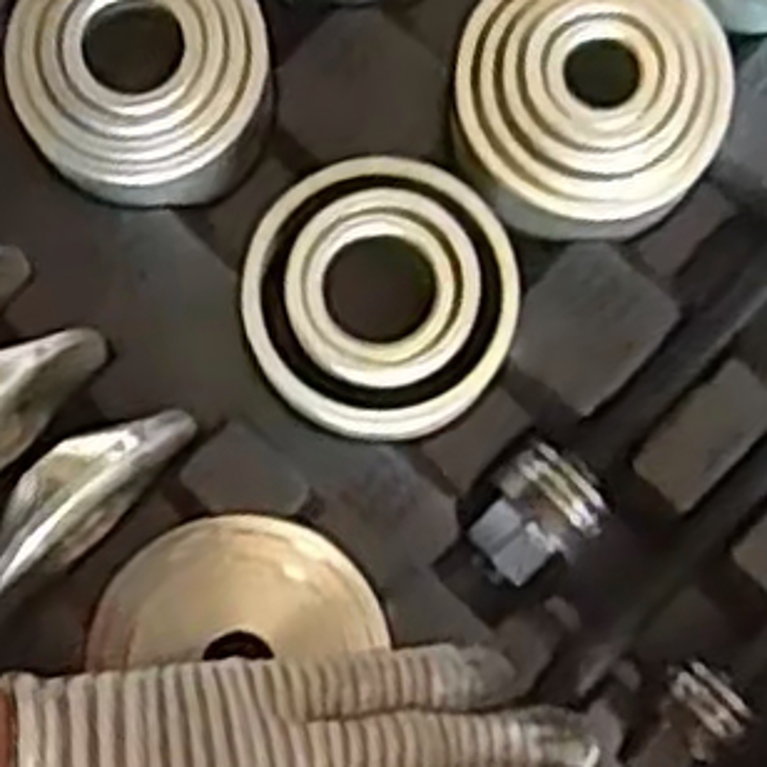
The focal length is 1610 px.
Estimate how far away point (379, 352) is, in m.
0.45
